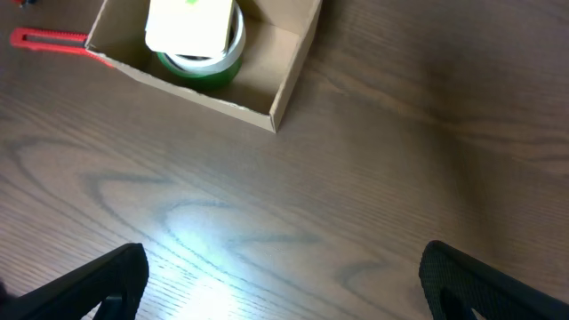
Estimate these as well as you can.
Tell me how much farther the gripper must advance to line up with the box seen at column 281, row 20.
Approximately 31.5cm
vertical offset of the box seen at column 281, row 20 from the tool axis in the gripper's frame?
Up 7.9cm
